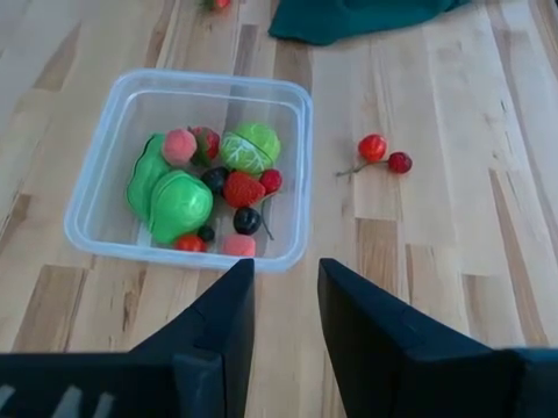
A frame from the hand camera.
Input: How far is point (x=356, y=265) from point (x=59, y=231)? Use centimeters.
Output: Roughly 26.6 centimeters.
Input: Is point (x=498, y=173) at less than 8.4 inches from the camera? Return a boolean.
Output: False
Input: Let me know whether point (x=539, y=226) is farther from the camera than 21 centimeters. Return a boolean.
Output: True
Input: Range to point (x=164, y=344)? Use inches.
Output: Roughly 2.3 inches.
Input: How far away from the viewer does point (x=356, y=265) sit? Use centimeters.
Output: Roughly 33.3 centimeters.
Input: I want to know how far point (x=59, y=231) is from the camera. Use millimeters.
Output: Roughly 324 millimeters.
